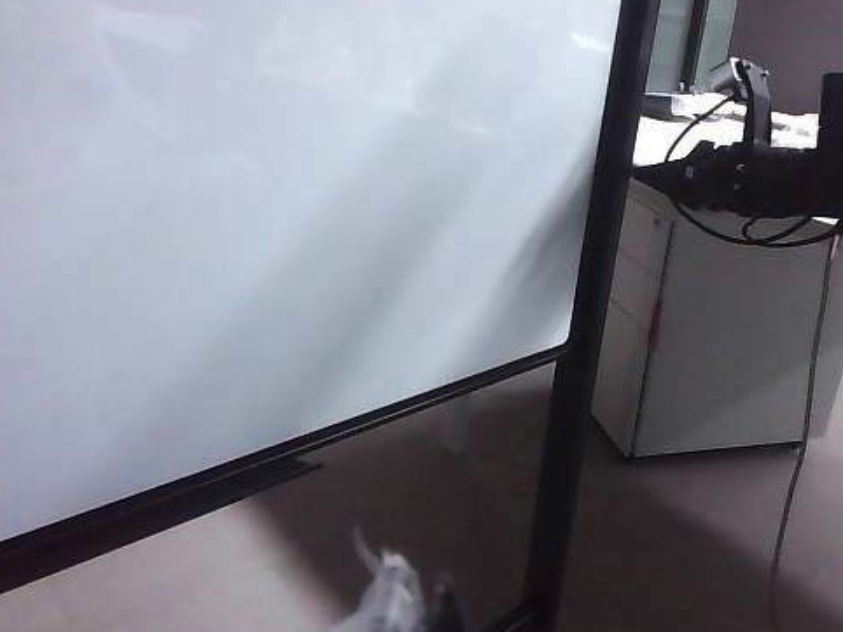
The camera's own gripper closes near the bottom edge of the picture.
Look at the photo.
Operator: Are my fingertips within 60 cm of the whiteboard at (263, 119)?
[A] No
[B] Yes
Robot: B
